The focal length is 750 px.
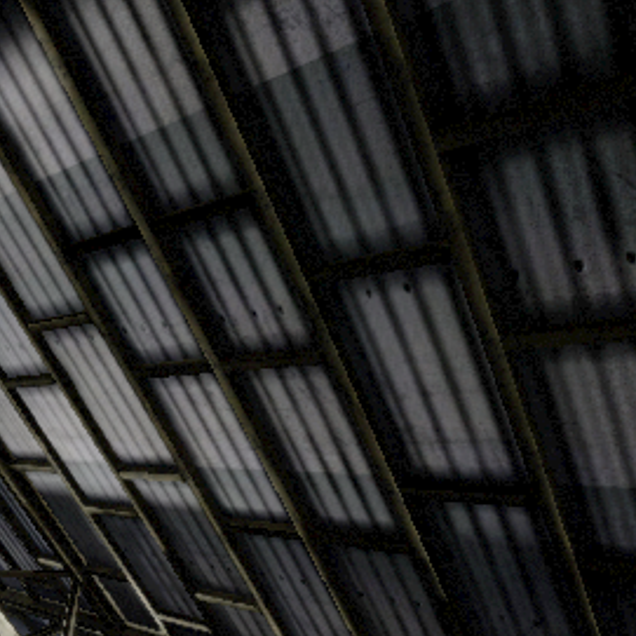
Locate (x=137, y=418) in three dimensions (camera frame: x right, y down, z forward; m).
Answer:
(-1.40, 0.81, 5.73)

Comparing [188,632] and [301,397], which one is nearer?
[301,397]

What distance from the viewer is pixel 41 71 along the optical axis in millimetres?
4323

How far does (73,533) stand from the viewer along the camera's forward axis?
25.1 feet

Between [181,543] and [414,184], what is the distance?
4.30 meters

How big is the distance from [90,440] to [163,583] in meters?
1.78

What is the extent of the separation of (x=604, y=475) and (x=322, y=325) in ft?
5.23

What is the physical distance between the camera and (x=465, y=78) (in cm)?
304

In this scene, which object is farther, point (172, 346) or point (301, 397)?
point (172, 346)

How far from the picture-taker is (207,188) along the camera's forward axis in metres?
4.08

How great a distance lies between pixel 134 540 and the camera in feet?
22.7

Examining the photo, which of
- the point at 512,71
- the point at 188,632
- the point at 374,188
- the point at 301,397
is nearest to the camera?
the point at 512,71

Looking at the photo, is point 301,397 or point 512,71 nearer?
point 512,71

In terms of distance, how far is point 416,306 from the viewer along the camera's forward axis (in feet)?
12.2

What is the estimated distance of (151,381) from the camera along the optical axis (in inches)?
210

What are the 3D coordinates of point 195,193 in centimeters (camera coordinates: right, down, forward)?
(-67, -65, 415)

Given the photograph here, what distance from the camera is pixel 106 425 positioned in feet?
19.9

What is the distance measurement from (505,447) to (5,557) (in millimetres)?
7619

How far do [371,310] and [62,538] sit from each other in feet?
17.9

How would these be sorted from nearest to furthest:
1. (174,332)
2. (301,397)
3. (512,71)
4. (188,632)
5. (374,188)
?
(512,71) → (374,188) → (301,397) → (174,332) → (188,632)

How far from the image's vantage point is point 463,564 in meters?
4.51

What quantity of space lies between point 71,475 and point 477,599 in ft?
13.3

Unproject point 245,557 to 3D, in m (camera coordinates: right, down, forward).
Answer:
(-0.60, 1.97, 5.92)
